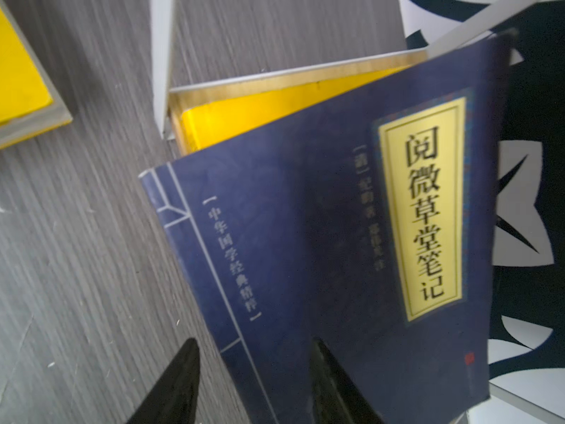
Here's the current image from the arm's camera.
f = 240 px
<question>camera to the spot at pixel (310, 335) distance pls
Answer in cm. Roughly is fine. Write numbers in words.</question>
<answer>ten centimetres</answer>
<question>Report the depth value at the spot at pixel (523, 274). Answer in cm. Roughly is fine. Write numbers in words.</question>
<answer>twenty-seven centimetres</answer>
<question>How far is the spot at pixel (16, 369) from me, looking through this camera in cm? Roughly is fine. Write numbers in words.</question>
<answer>ten centimetres</answer>
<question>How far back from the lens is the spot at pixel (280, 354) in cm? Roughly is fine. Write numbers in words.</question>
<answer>ten centimetres</answer>
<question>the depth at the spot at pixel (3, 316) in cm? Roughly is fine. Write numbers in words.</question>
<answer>ten centimetres</answer>
